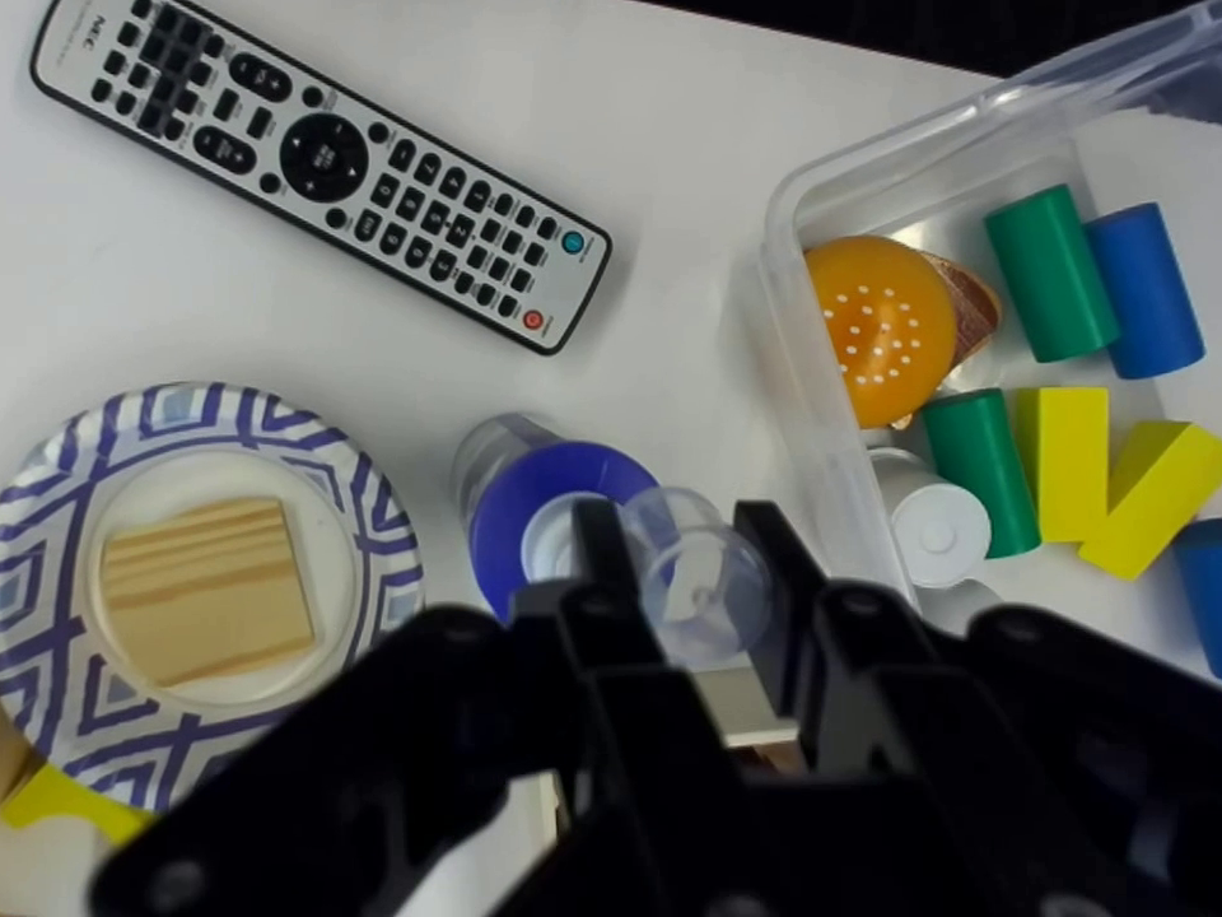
Q1. Is it accurate to tell a viewer of this photo that the orange dotted toy at (877, 282) sits on the left side of the remote at (141, 61)?
A1. no

Q2. Scanning the photo from its right edge to its left, does the centre come after or before the yellow wooden wedge block at (1176, 462)?
A2. after

Q3. Using screen coordinates where y increases downward, is the dy needed to move a cursor from the yellow wooden wedge block at (1176, 462) to the remote at (141, 61) negative or positive?
A3. negative

Q4. Which side of the frame, right or left, would you cut away to lose the orange dotted toy at (877, 282) while keeping the yellow wooden wedge block at (1176, 462)?
A4. left

